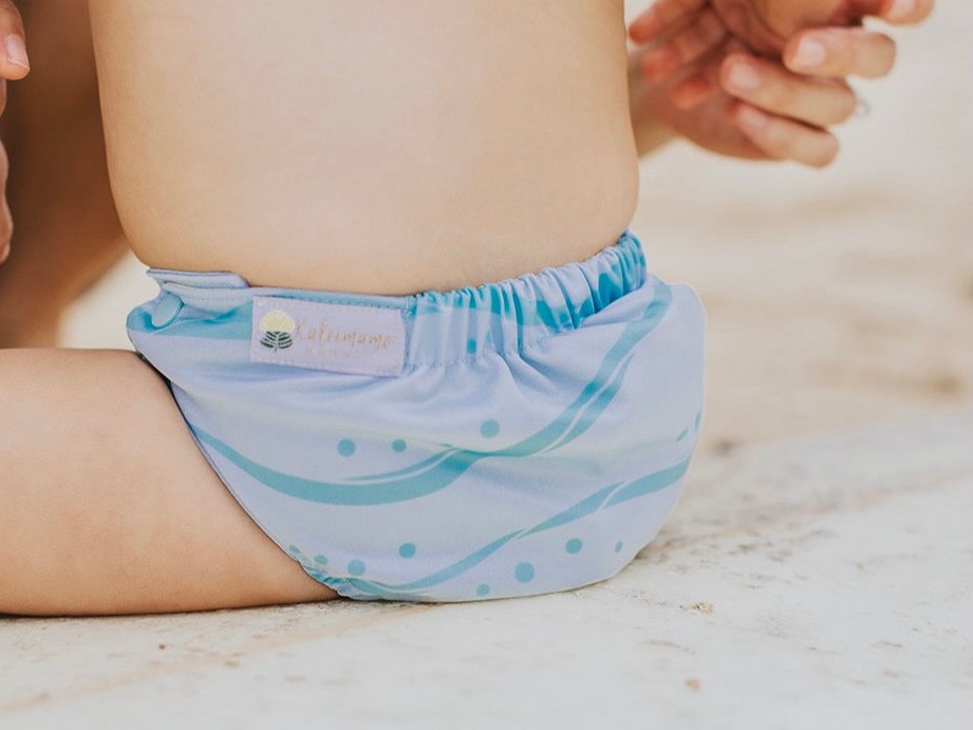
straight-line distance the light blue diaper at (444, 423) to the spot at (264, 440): 63 mm
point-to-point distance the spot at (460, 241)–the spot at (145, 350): 118 mm
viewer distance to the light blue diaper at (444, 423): 741 mm
